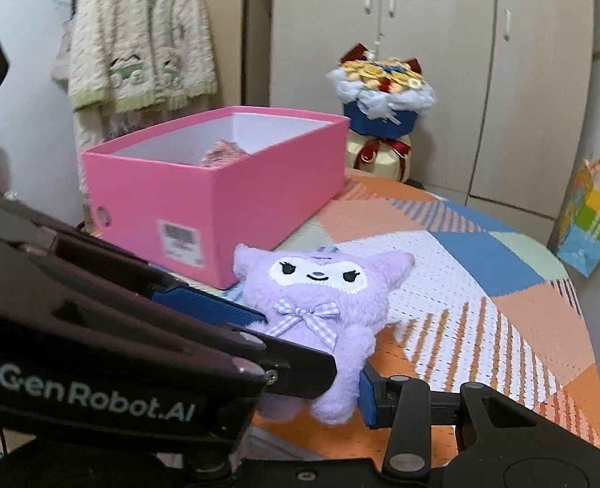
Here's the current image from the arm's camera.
Would you say the surface at (177, 153) lies more than 20 cm from where the camera is? (Y/N)
Y.

Compare the depth of the surface at (402, 310) and the surface at (346, 303); which is closer to the camera?
The surface at (346, 303).

The surface at (291, 159) is it farther from camera than the surface at (42, 177)? (Y/N)
N.

Work out how far the surface at (94, 248) is from the camera's viewpoint. I need it in cm.
11.4 cm.

